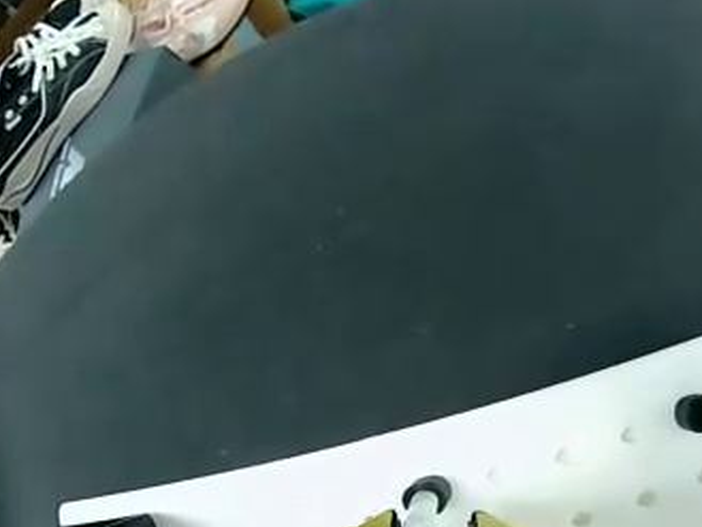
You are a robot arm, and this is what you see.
board pixel = column 641, row 493
